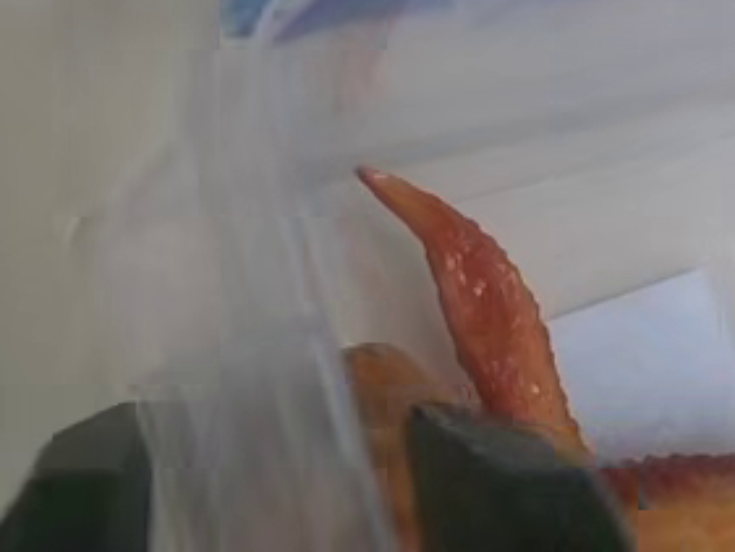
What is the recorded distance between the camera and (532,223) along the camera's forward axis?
0.166 metres

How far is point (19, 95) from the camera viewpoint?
131mm

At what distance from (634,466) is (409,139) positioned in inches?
2.28

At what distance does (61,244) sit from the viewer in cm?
12.9

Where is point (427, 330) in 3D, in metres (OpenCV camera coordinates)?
(0.008, 0.008, 0.146)

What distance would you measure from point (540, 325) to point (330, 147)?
0.124 ft

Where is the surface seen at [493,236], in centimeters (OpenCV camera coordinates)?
(1.9, -0.6, 16.1)

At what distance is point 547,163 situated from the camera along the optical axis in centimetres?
17.0

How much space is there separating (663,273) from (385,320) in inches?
2.39

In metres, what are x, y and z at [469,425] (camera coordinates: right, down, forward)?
(0.009, 0.013, 0.094)

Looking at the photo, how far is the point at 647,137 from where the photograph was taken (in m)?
0.184

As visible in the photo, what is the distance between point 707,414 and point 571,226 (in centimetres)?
3.9

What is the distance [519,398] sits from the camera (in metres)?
0.140

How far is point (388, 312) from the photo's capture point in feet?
0.471

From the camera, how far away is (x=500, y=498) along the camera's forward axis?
77 mm

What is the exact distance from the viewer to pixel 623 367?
171mm
